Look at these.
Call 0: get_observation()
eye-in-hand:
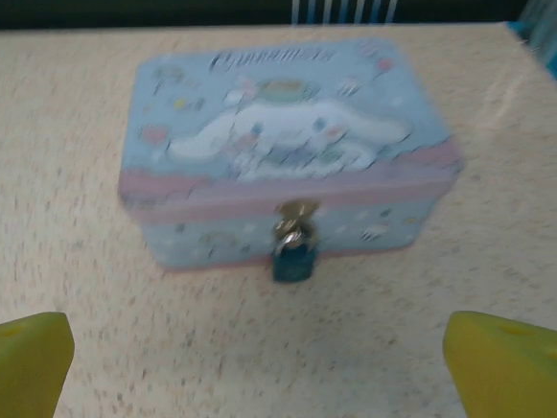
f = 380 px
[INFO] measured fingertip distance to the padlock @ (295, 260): 5 in.
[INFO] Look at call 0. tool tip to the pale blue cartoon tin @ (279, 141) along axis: 5 in.
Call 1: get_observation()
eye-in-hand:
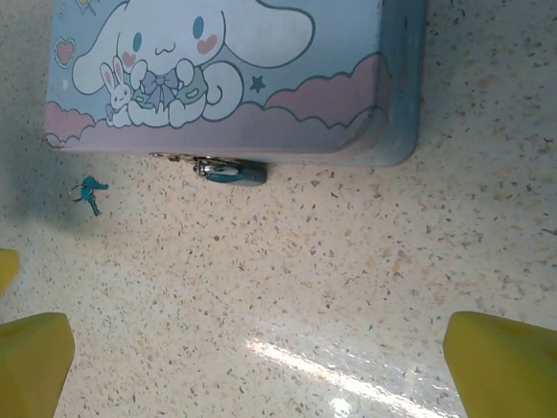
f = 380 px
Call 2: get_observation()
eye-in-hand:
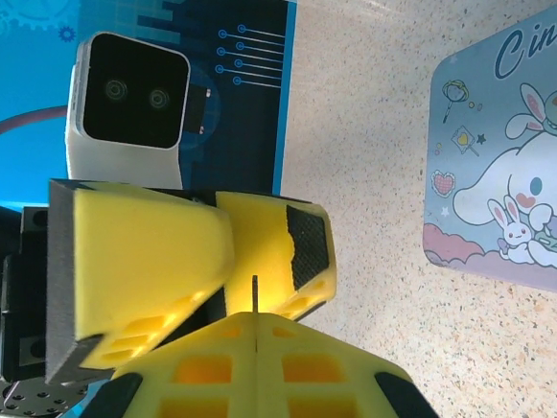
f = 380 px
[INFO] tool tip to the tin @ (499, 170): 6 in.
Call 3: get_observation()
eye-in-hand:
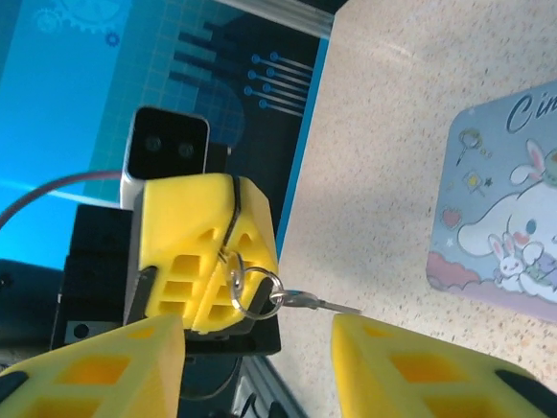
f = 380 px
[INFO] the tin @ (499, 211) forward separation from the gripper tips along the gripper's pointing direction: 5 in.
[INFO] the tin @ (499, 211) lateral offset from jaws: Right 6 in.
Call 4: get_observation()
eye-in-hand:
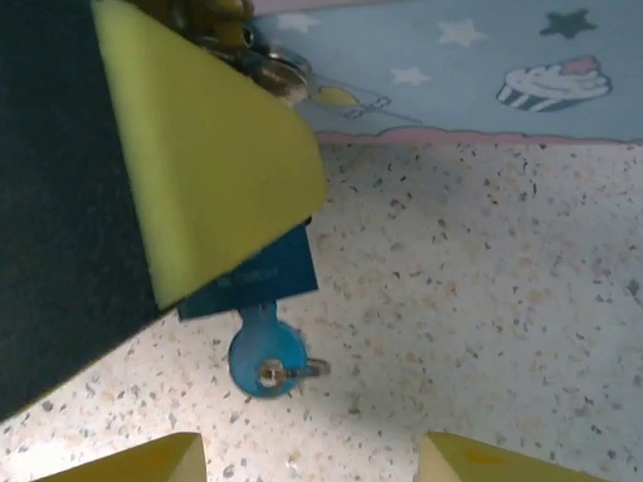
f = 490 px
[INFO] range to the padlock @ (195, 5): 3 in.
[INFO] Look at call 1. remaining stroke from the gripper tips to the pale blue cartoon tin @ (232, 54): 3 in.
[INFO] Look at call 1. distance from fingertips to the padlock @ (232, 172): 4 in.
